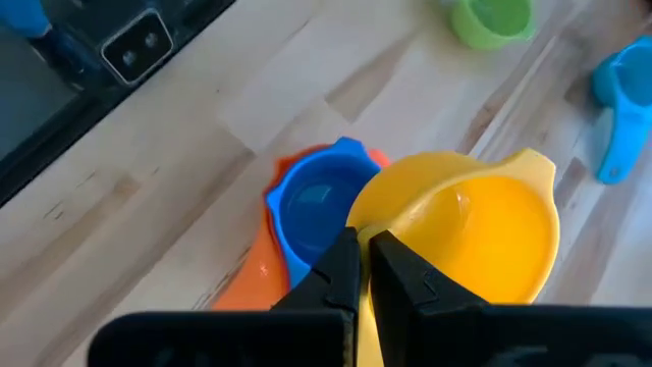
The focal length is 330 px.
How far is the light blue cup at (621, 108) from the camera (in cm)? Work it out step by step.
Actual size ≈ 12.2 cm
Opposite edges: (621, 51), (621, 179)
Size in pixels = 179 - 51 = 128 px
Depth = focal length * actual size / size in pixels = 330 * 12.2 / 128 = 31.5 cm
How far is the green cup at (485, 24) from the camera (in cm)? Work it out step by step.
Actual size ≈ 6.8 cm
Opposite edges: (452, 24), (534, 24)
Size in pixels = 534 - 452 = 82 px
Depth = focal length * actual size / size in pixels = 330 * 6.8 / 82 = 27.4 cm
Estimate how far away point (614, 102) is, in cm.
30.4
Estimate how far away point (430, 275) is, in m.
0.07
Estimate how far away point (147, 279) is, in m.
0.22
